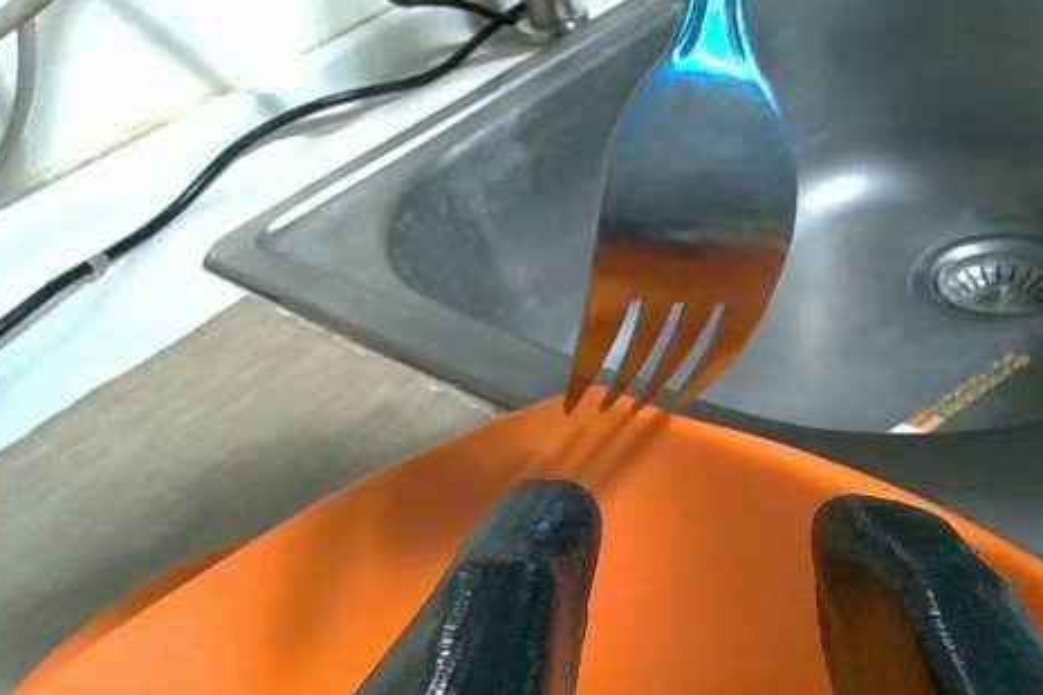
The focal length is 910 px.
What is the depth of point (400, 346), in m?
0.325
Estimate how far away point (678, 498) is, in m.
0.164
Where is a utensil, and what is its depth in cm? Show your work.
Pixel: (698, 193)
Edge pixels: (607, 151), (795, 183)
Span in pixels = sqrt((795 - 607)^2 + (183 - 151)^2) = 191 px
Real span: about 2.8 cm
Distance from the camera = focal length * real span / span in pixels = 910 * 2.8 / 191 = 13.3 cm
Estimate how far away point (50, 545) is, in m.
0.285
